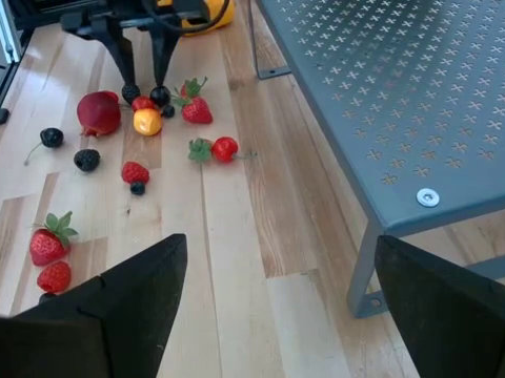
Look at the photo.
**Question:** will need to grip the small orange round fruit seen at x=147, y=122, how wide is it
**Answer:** Best guess: 30 mm.

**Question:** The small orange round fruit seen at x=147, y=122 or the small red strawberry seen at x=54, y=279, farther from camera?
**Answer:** That would be the small orange round fruit.

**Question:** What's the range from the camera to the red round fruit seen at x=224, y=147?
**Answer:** The red round fruit seen at x=224, y=147 sits about 347 mm away.

